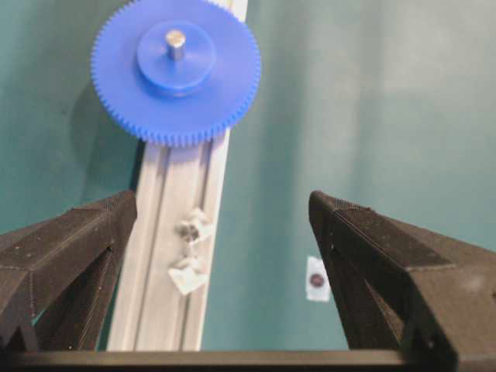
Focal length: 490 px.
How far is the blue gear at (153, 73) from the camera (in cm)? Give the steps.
Real span ≈ 12.0 cm
Endpoints: (91, 73), (260, 73)
Span in the image = 260 - 91 = 169 px
Distance from the camera = focal length × real span / span in the image = 490 × 12.0 / 169 = 34.8 cm
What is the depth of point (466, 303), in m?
0.089
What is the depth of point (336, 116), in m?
0.414
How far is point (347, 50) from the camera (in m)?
0.439
